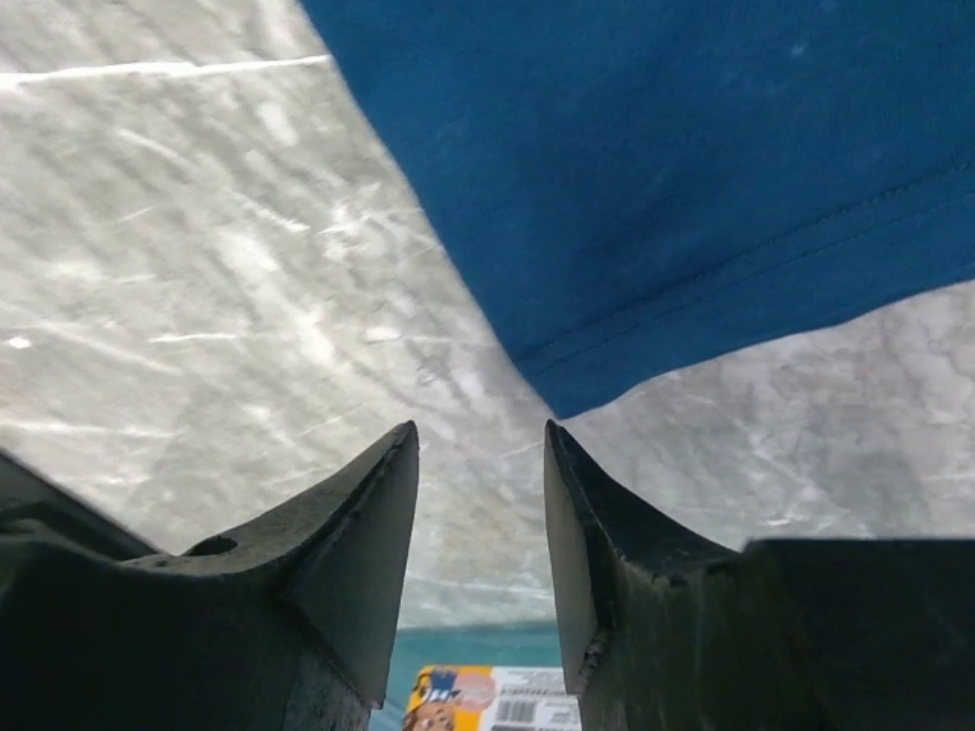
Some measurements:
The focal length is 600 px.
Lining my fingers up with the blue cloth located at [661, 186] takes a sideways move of 3.9 cm to the right.
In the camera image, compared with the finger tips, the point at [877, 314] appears higher.
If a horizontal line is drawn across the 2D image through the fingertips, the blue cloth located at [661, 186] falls above it.
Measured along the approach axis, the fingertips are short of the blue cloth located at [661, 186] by 2.7 cm.
